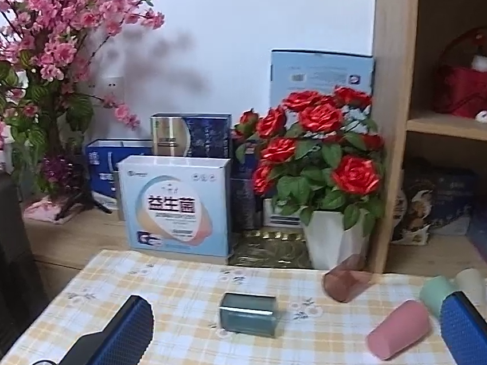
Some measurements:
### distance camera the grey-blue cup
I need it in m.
0.559

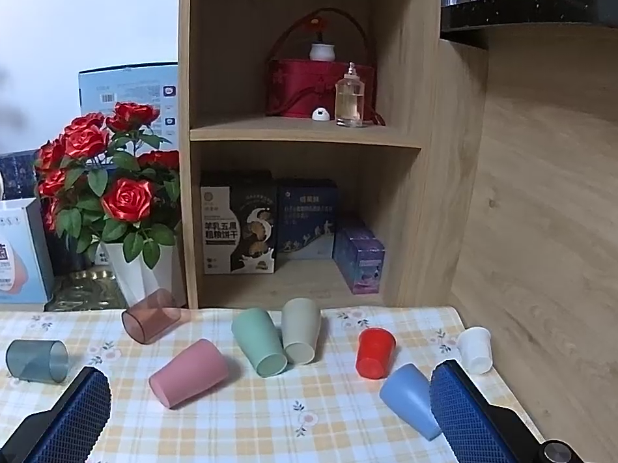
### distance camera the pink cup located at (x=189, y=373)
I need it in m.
0.556

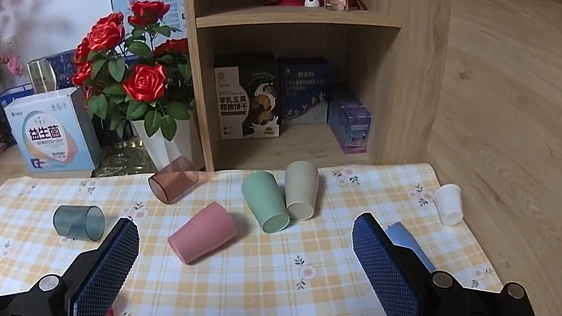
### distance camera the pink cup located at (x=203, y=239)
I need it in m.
0.457

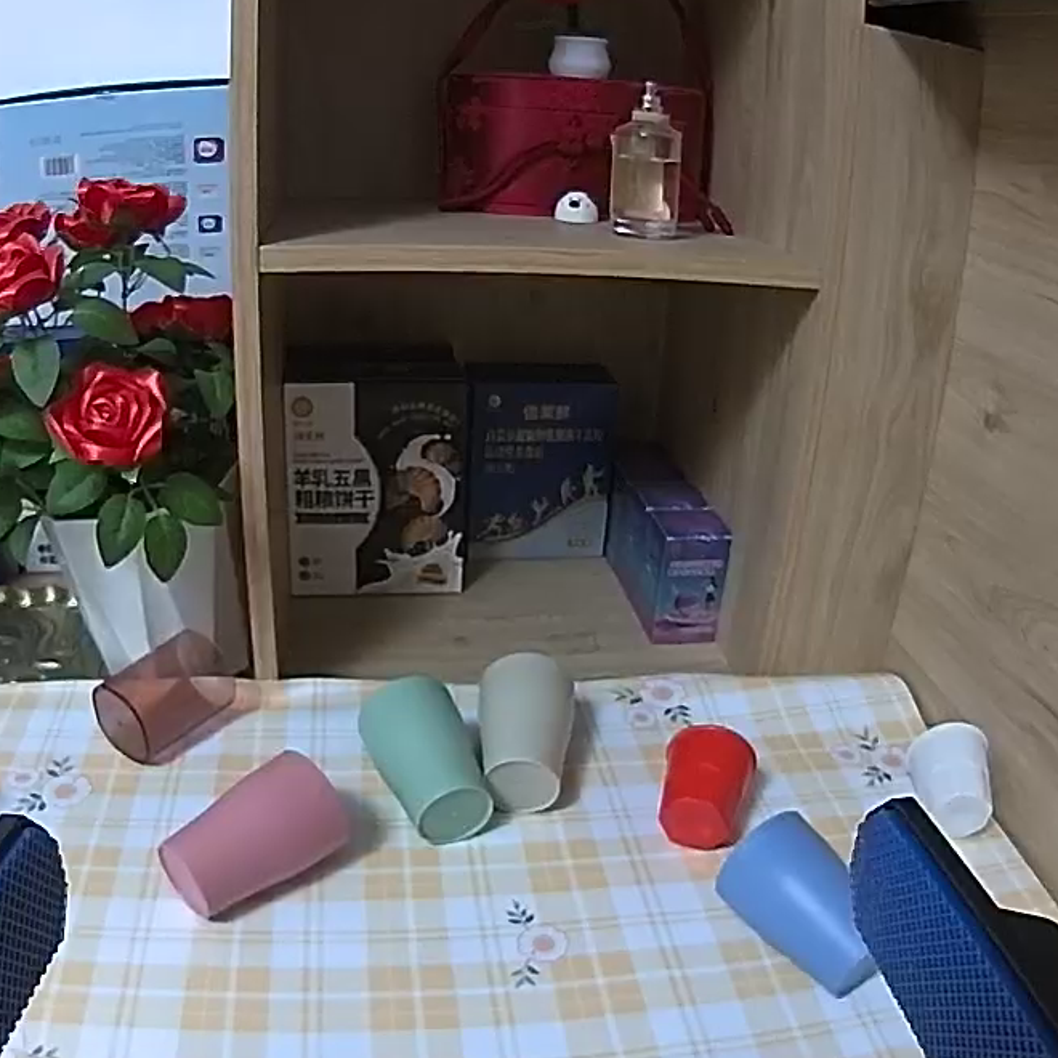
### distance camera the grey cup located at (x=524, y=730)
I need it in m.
0.666

